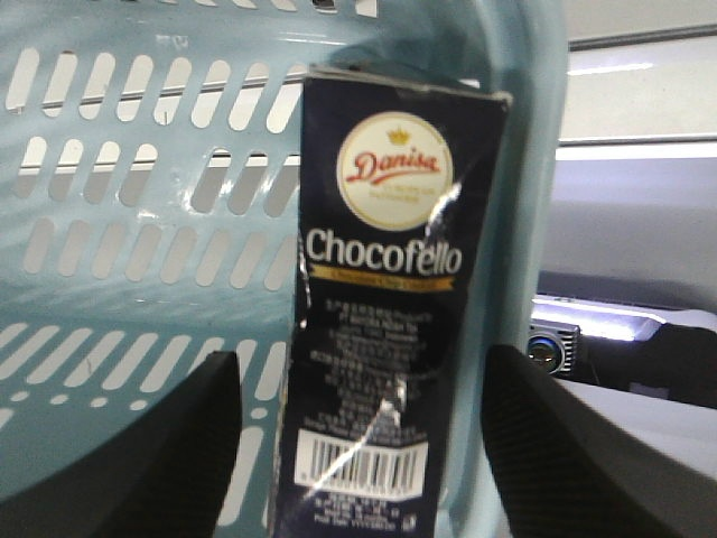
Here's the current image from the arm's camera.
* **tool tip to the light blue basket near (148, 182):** 195 millimeters
